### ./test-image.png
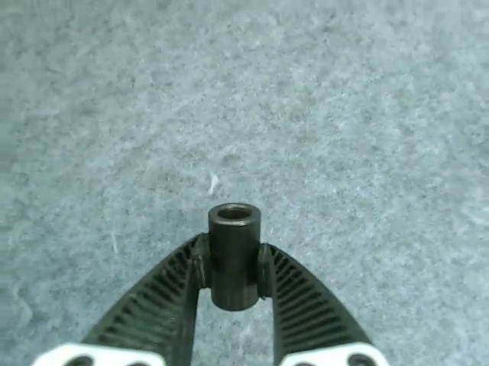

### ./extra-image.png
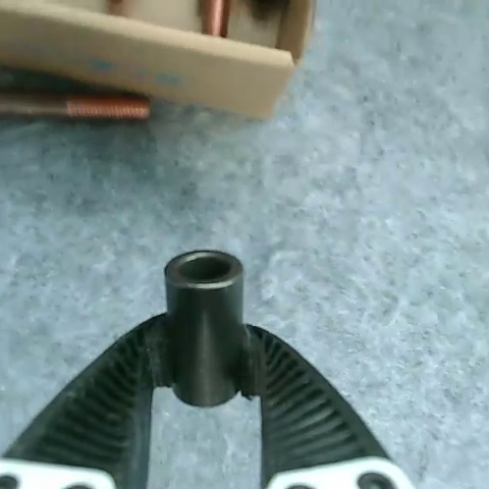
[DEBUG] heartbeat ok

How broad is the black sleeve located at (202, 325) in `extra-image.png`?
~0.8 inches.
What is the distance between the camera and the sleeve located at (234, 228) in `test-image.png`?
~4.5 inches.
